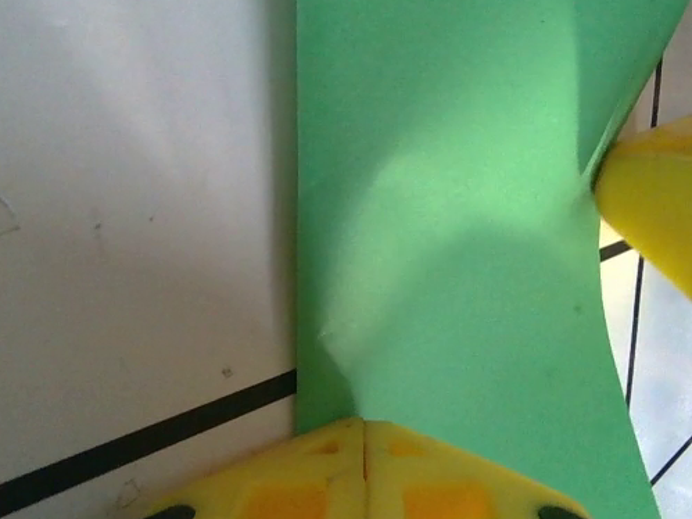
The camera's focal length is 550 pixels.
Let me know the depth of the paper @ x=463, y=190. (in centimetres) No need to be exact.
approximately 10 cm
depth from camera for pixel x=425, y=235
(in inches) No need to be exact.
approximately 4 in
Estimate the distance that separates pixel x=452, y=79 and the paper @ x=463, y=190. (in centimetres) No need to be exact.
approximately 2 cm
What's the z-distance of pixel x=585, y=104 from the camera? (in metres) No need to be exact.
approximately 0.12 m
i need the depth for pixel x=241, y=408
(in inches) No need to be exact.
approximately 3 in
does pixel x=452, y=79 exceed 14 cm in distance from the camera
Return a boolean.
false
